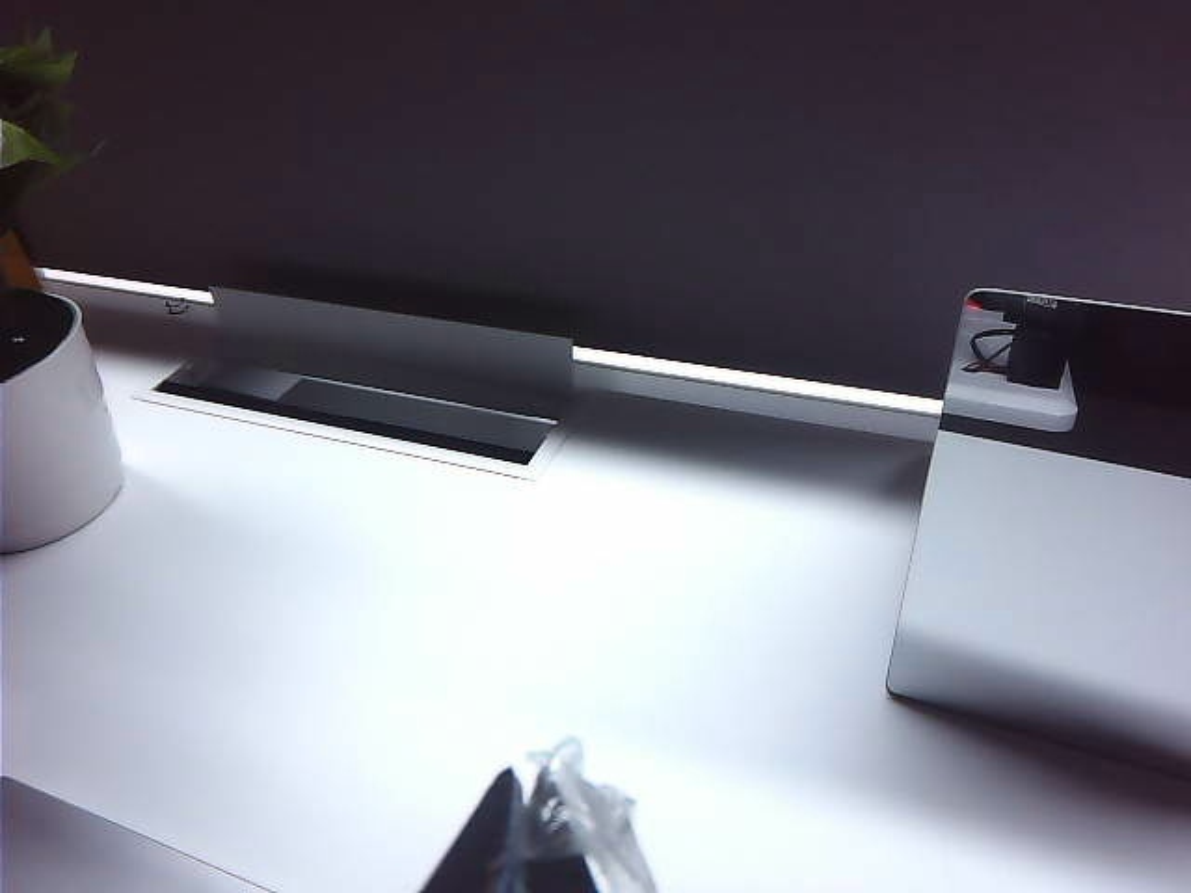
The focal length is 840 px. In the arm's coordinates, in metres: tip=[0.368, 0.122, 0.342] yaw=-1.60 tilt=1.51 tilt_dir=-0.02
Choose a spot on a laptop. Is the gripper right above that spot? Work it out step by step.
Laptop: pixel (66, 845)
Going straight down, the gripper lands: below the picture
Offset right in the picture ≈ -0.282 m
Offset up in the picture ≈ 0.164 m
Picture right, in the arm's axes = (cos(yaw), sin(yaw)) = (cos(-1.60), sin(-1.60)) = (-0.029, -1.000)
Picture up, in the arm's axes = (-sin(yaw), cos(yaw)) = (1.000, -0.029)
Move = offset right × picture right + offset up × picture up = -0.282 × (-0.029, -1.000) + 0.164 × (1.000, -0.029) = (0.172, 0.277) m
Target = tip + move = (0.368, 0.122) + (0.172, 0.277) = (0.540, 0.399) m
Distance to move = √(0.172² + 0.277²) = 0.326 m
Lined up (within 0.02 m)? 0.326 ≥ 0.02, so no
